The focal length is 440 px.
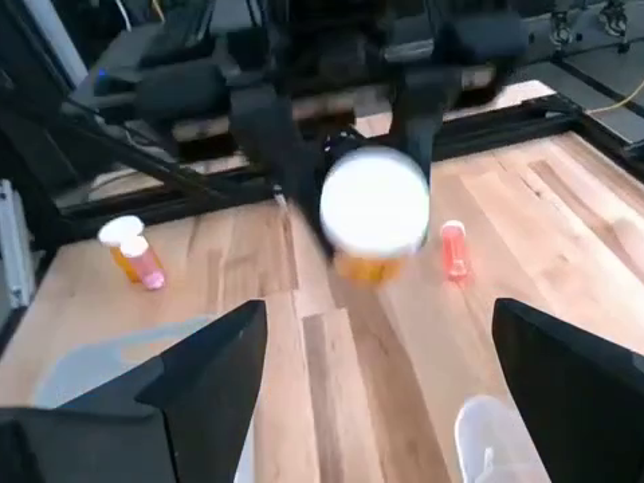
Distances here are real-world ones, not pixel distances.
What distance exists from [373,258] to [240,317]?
0.096m

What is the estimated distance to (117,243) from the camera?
47.0 centimetres

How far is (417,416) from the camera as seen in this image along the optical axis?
0.326 m

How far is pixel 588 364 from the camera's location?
2.67 inches

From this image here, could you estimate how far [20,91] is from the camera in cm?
48.6

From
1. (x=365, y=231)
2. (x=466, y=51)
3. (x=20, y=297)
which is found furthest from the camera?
(x=20, y=297)

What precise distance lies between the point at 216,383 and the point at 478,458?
0.927 ft

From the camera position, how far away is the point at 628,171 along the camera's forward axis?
1.612 ft

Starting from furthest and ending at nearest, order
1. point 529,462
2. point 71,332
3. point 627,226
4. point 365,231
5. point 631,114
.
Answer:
point 631,114 > point 71,332 > point 627,226 > point 529,462 > point 365,231

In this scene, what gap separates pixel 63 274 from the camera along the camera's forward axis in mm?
553

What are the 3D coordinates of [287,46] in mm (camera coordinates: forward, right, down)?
(197, -15, -88)

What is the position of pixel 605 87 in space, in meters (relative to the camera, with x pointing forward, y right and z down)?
(2.508, 1.714, -0.929)

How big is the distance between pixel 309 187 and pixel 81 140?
16.94 inches

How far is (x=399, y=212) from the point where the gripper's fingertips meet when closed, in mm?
79

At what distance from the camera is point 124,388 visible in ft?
0.211

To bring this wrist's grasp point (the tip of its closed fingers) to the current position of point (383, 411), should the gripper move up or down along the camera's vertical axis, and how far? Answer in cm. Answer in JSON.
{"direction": "down", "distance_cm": 11.3}

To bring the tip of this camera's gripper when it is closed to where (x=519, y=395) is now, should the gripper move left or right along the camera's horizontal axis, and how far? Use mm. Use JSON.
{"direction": "right", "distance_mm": 26}

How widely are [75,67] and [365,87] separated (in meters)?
3.286

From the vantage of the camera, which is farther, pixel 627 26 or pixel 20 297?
pixel 627 26

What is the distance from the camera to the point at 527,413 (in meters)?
0.087

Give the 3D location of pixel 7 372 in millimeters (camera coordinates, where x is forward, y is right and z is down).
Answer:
(444, -310, 129)

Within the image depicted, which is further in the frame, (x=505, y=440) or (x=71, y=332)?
(x=71, y=332)

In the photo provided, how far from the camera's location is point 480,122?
0.618 meters

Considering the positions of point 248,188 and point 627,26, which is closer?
point 248,188

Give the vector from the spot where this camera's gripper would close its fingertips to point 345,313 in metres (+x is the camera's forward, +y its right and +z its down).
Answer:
(0.309, 0.007, 0.051)

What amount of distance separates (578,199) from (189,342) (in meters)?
0.511

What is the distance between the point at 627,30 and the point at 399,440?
11.965 ft
